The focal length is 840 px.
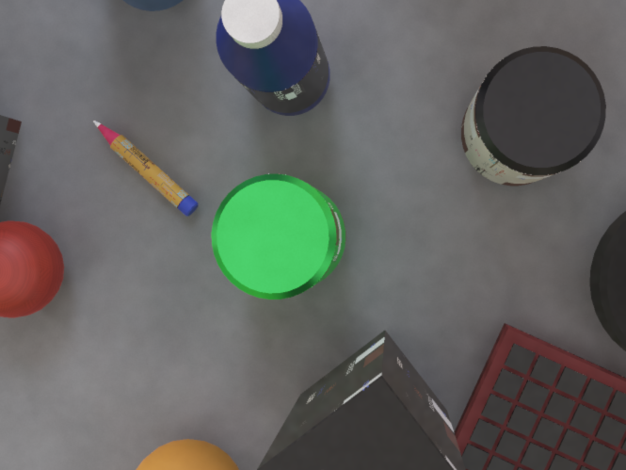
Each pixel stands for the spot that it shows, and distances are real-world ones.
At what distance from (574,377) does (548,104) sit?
0.198 m

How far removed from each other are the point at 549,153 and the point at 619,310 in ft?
0.445

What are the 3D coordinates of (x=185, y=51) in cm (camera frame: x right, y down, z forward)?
(-9.1, -13.2, 60.6)

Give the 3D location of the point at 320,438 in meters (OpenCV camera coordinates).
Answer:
(0.004, 0.098, 0.401)

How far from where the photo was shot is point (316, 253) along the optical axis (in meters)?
0.486

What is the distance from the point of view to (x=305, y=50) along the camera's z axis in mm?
475

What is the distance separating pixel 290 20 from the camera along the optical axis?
45.9 cm

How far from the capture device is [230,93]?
603 mm

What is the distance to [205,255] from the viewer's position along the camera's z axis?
60.4cm

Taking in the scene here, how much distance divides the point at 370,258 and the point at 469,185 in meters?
0.087

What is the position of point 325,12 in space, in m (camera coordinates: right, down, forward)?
(0.009, -0.158, 0.596)

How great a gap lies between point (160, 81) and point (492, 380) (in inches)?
12.44

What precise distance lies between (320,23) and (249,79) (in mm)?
139

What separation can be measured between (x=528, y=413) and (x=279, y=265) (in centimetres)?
21.1

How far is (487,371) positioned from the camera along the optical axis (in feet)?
1.877

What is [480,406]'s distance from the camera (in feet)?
1.877

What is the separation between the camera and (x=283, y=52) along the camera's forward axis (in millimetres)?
462

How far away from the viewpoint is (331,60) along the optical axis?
0.596m
